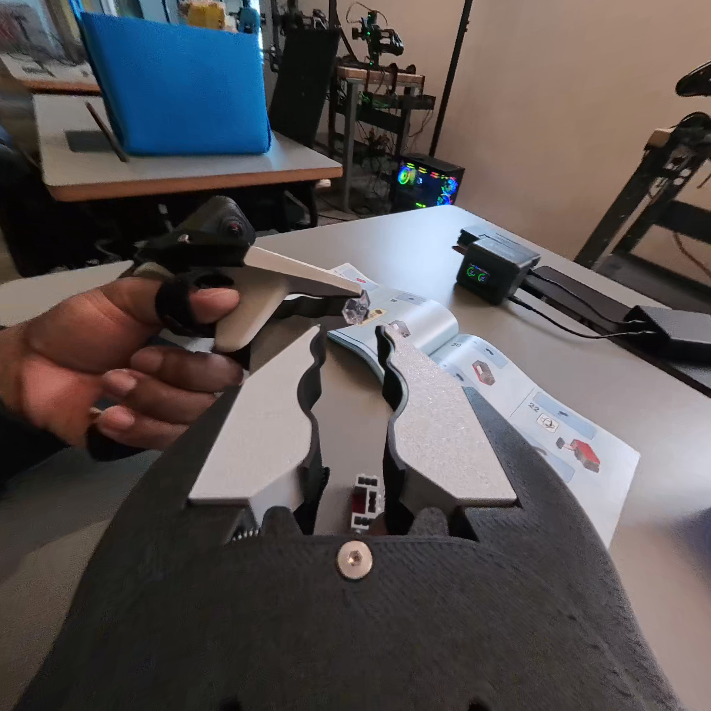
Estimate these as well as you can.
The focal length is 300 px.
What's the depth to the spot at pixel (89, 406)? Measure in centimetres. 16.0
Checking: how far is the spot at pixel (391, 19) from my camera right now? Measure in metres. 2.709
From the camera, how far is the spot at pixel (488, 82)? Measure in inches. 90.9
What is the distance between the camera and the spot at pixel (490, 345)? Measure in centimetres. 32.1
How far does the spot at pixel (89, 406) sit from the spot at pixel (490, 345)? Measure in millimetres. 332
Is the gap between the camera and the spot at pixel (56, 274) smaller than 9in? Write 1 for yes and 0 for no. 0
